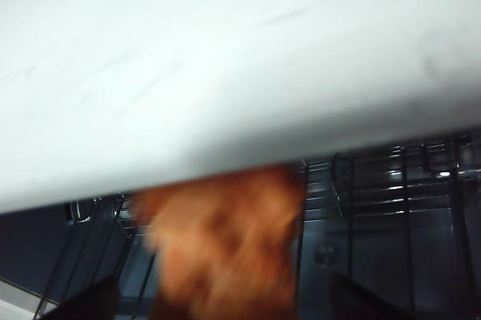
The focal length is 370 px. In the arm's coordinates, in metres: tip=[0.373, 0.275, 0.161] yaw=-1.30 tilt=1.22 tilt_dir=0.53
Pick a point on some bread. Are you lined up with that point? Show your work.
Bread: at (224, 247)
Spot straight below the gripper: (226, 286)
Gap right in the image ≈ 0.017 m
Gap up in the image ≈ -0.008 m (measured parallel to the ground, though from here the point appears above the landing spot)
Image right, in the arm's axes = (cos(yaw), sin(yaw)) = (cos(-1.30), sin(-1.30)) = (0.267, -0.964)
Image up, in the arm's axes = (-sin(yaw), cos(yaw)) = (0.964, 0.267)
Move = gap right × image right + gap up × image up = 0.017 × (0.267, -0.964) + (-0.008) × (0.964, 0.267) = (-0.003, -0.019) m
New position = tip + move = (0.373, 0.275) + (-0.003, -0.019) = (0.370, 0.256) m
Length of the move = √((-0.003)² + (-0.019)²) = 0.019 m
Lined up (within 0.02 m)? 0.019 < 0.02, so yes
